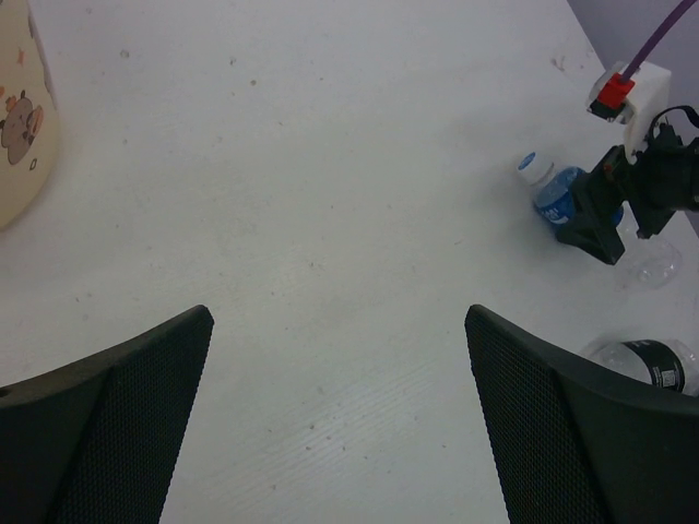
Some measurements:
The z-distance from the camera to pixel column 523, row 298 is 45.3 cm.
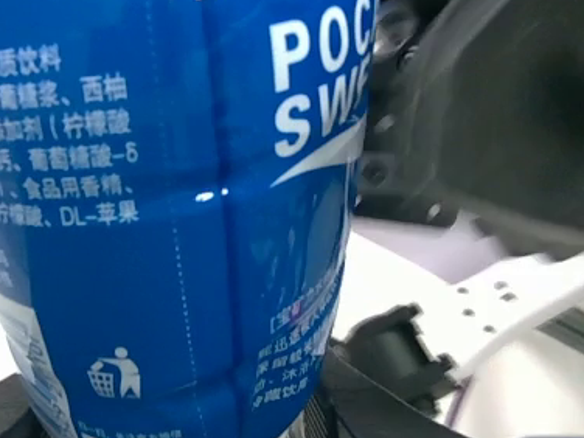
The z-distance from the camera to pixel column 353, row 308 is 69.9 cm.
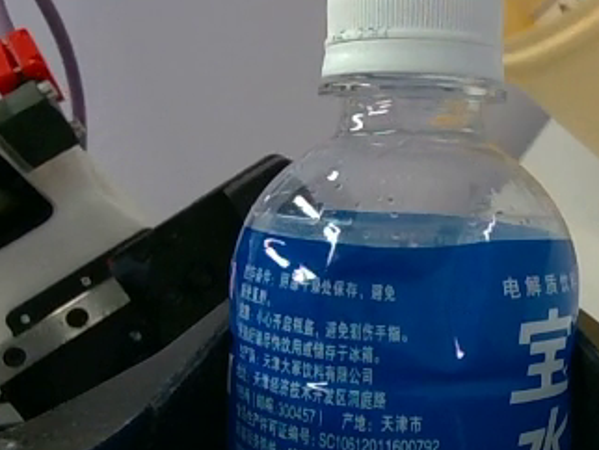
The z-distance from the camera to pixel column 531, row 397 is 8.8 cm.
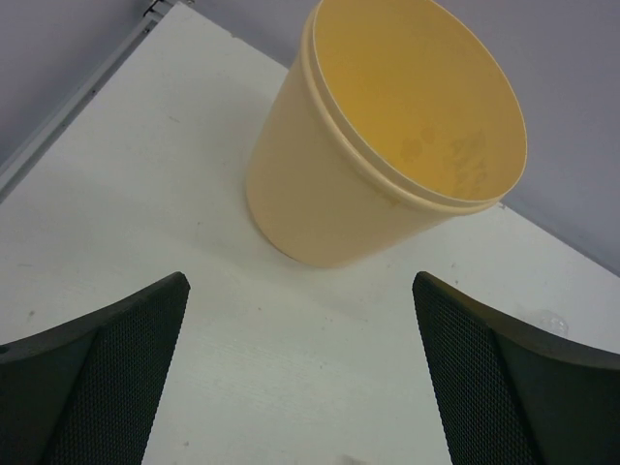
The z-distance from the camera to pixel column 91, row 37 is 47.1 cm.
